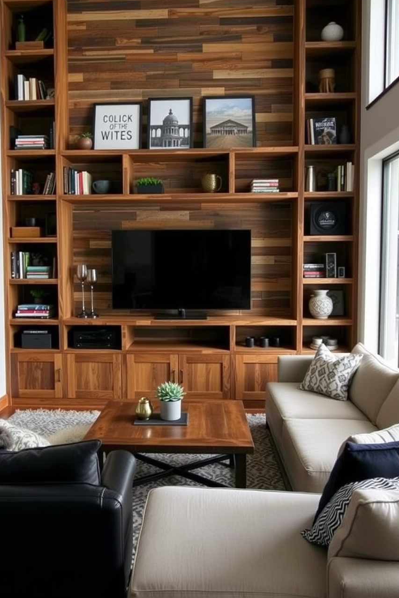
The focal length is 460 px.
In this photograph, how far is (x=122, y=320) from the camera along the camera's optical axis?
4258 millimetres

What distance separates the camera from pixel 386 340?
4057 millimetres

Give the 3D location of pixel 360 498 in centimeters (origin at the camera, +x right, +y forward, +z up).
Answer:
(42, 123, -52)

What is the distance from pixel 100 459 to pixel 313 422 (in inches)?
48.8

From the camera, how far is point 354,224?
4193 millimetres

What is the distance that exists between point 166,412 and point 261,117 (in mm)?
3059

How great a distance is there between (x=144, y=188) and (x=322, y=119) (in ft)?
5.81

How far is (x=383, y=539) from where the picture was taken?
4.00 ft

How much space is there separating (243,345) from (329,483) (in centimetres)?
288

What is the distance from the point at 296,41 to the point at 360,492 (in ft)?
13.8

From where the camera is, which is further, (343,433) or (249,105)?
(249,105)

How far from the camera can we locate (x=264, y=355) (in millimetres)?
4208

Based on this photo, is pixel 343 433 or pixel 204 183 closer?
pixel 343 433

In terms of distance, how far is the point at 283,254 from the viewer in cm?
457

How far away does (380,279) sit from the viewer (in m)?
4.10

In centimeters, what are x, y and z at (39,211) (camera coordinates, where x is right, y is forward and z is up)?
(-162, 455, 89)

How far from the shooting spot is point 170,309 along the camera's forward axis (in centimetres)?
444

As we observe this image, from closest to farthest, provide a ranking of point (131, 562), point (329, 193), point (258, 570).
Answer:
point (258, 570) → point (131, 562) → point (329, 193)

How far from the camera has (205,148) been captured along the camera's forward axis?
4.17 m

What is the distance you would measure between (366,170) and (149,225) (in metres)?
2.07

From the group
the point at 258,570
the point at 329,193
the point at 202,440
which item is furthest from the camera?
the point at 329,193

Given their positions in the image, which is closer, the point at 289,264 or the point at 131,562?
the point at 131,562

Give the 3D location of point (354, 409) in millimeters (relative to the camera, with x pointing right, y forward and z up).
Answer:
(982, 2959, -697)
